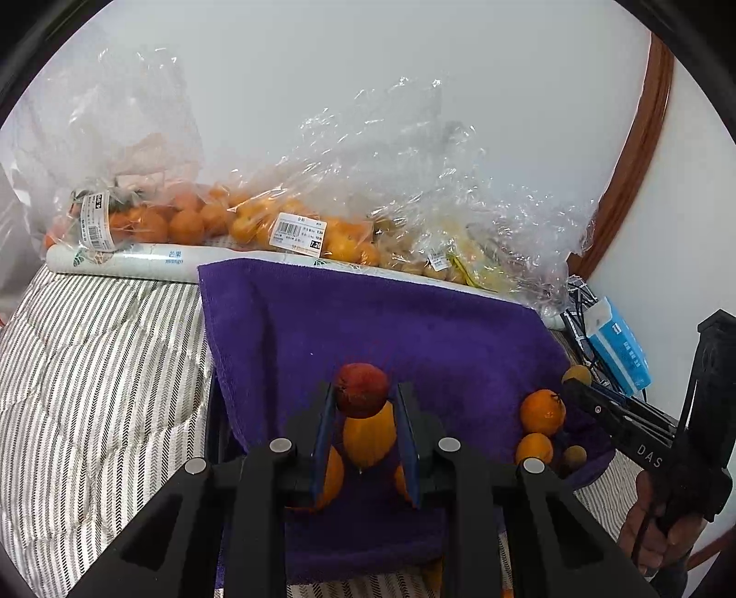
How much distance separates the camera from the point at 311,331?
21.6cm

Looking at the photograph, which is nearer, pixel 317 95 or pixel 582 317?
pixel 317 95

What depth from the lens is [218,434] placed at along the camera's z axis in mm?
116

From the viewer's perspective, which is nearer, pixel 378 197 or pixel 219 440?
pixel 219 440

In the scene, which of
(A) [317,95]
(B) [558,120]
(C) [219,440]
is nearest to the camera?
(C) [219,440]

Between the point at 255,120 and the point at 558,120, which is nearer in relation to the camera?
the point at 255,120

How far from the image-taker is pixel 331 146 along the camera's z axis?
0.258 metres

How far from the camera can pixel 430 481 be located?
0.214ft

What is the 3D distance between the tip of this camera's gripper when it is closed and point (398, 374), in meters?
0.089

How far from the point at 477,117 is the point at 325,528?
473 millimetres

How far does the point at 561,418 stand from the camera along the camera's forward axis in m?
0.188

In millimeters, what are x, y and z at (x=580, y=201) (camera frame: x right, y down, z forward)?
(472, -257, 441)

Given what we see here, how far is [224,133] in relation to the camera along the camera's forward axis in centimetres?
24.6

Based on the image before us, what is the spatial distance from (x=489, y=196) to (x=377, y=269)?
0.192 metres

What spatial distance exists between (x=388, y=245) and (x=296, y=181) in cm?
12.3

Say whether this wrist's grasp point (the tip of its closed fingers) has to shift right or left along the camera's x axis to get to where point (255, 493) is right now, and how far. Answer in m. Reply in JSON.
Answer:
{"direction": "left", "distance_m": 0.025}

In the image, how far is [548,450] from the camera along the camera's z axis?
0.165 m

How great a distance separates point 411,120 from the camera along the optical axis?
0.817 ft

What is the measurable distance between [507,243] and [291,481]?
362 millimetres

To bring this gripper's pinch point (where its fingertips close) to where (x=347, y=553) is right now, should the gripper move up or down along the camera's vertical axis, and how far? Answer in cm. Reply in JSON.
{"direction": "down", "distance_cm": 6.9}

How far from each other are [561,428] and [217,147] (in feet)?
1.577

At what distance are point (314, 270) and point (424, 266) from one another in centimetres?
13.4

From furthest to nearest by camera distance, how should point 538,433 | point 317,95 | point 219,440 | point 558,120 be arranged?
point 558,120
point 317,95
point 538,433
point 219,440

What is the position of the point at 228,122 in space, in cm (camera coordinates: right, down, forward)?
(-15.5, -22.6, 23.9)

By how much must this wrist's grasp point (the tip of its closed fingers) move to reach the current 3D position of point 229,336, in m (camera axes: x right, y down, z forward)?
(-0.078, -0.025, 0.022)

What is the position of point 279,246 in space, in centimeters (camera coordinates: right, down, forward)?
(-8.4, -7.4, 26.9)

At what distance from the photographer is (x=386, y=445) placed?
0.148 metres
